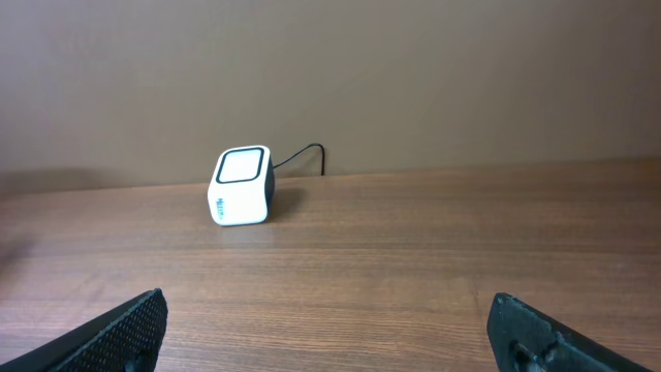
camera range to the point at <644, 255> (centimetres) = 34.7
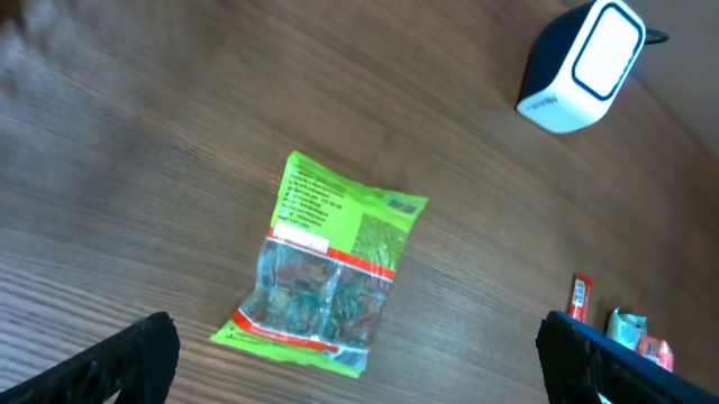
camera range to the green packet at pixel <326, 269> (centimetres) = 29.9
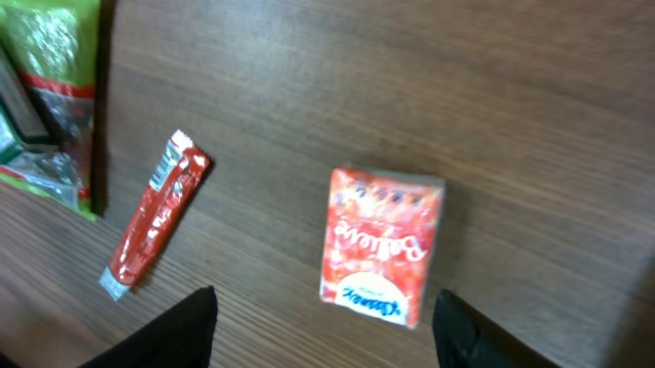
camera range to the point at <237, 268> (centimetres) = 22.6
